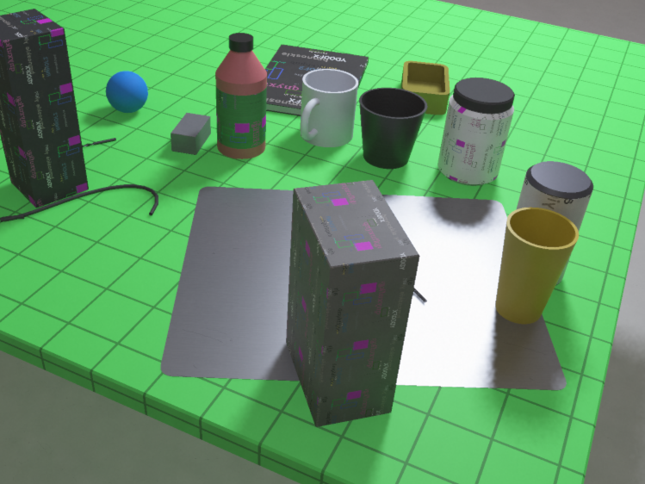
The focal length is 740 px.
The mug at pixel column 328, row 108 is how far from the camera?
0.958 metres
The cup at pixel column 532, row 262 is how far from the camera?
0.681 metres
The point at column 584, row 333 is how far from the camera?
0.732 metres
The point at column 434, row 121 is how far from the camera?
1.071 metres
